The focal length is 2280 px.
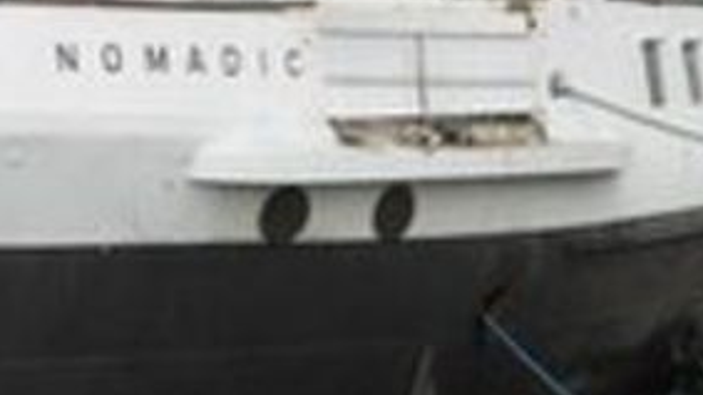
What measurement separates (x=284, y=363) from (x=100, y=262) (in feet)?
4.84

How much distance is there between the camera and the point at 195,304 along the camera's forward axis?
43.0 feet

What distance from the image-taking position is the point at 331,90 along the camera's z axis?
14.0 m

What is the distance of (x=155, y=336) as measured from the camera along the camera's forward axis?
13.0 meters

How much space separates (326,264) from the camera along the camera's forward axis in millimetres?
13713

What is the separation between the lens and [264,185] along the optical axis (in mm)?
13319

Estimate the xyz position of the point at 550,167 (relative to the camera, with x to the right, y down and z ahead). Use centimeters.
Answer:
(130, -19, 1512)

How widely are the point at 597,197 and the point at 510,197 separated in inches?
49.5

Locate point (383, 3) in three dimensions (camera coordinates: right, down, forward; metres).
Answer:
(0.20, -1.24, 14.70)

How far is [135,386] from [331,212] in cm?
171

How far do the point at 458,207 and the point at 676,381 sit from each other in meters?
3.82

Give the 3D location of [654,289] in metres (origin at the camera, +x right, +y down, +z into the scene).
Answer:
(2.27, 0.69, 17.29)

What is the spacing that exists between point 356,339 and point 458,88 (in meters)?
2.03

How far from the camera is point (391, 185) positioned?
13950 mm

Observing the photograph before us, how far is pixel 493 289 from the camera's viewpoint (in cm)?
1506

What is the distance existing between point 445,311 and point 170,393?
2311mm

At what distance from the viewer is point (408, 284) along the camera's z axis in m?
14.3

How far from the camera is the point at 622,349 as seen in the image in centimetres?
1704
